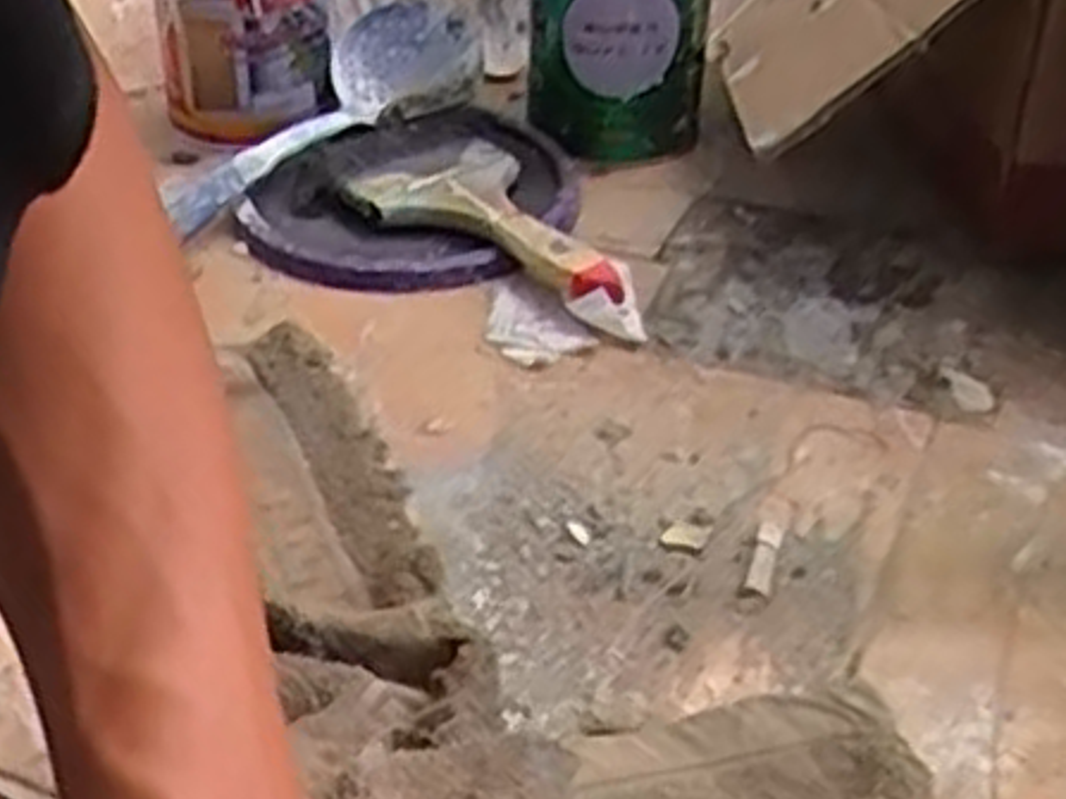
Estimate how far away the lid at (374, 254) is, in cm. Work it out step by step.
Endpoints: (240, 240), (574, 167)
True size ≈ 18.1 cm
Apparent size = √((574 - 240)² + (240 - 167)²) = 342 px
Focal length ≈ 1490 px
Distance = focal length × true size / apparent size = 1490 × 18.1 / 342 = 78.9 cm
